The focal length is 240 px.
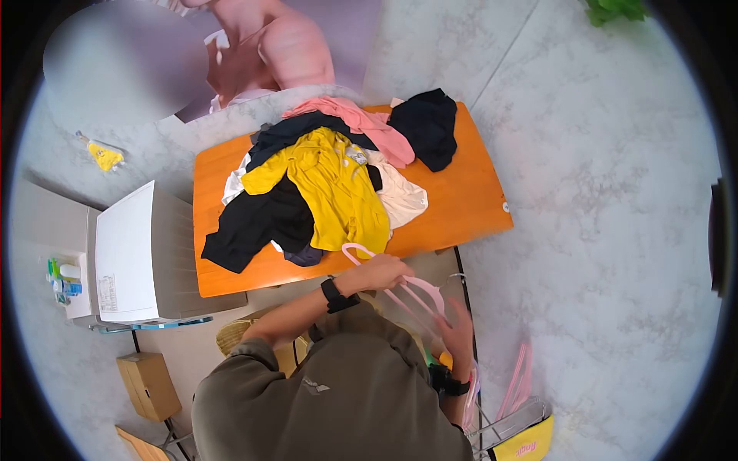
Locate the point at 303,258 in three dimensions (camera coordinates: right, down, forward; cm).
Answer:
(-19.2, 6.0, 68.1)

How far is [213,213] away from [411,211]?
689 millimetres

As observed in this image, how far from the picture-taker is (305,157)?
0.633 meters

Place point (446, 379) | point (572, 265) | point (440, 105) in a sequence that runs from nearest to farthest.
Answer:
point (446, 379), point (572, 265), point (440, 105)

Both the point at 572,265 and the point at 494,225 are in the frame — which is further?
the point at 494,225

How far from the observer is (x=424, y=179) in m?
0.787

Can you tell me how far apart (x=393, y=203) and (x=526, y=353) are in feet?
2.744

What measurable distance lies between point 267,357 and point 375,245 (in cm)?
48.3

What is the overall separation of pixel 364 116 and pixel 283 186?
334 mm

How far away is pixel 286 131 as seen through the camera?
0.655 m

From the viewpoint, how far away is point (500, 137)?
2.628 ft

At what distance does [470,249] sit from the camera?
1.316 m

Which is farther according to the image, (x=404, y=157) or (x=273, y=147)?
(x=404, y=157)

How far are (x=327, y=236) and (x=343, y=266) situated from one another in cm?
13.7

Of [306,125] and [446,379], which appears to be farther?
[306,125]

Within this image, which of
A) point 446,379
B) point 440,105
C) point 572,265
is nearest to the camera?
point 446,379

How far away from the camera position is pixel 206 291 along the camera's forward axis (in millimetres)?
663

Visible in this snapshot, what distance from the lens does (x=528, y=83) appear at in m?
0.534

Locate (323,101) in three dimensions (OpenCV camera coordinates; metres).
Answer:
(-0.147, -0.448, 0.675)

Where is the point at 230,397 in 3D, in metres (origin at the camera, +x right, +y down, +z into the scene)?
(-0.116, 0.134, 0.139)

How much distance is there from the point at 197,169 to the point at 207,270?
1.321ft

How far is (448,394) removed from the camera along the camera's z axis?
1.313 ft

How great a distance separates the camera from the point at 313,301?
0.405m
